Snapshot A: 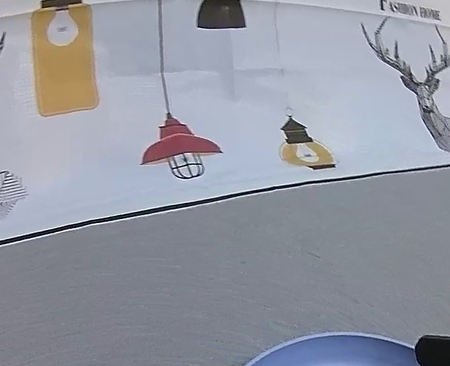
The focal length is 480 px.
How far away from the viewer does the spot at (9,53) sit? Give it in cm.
Maybe 41.8 centimeters.
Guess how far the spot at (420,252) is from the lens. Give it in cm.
Estimated at 41.0 centimeters.
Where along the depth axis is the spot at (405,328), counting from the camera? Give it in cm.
The depth is 33.2 centimeters.
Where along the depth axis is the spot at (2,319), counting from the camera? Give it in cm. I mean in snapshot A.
29.2 centimeters.
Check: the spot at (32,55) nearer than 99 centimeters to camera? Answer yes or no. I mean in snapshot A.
yes
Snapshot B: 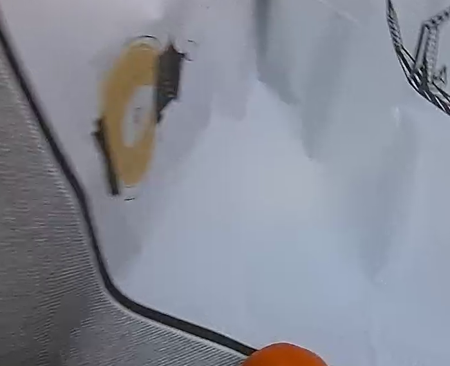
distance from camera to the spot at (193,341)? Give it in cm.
That's 18.4 centimeters.
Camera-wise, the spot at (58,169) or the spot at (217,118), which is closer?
The closer one is the spot at (58,169).
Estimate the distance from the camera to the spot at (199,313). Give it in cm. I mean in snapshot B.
That's 19.3 centimeters.
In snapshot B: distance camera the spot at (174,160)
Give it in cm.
Estimated at 22.9 centimeters.
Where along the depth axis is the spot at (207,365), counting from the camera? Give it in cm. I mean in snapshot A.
The spot at (207,365) sits about 28.8 centimeters away.
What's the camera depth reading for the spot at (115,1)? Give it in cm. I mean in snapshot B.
About 16.4 centimeters from the camera.
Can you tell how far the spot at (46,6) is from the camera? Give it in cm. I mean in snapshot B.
13.6 centimeters or so.
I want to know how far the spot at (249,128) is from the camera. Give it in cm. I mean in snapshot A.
50.2 centimeters.
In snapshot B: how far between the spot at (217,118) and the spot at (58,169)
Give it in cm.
roughly 13.2 centimeters
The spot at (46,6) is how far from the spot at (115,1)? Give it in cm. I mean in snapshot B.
Just about 3.4 centimeters.
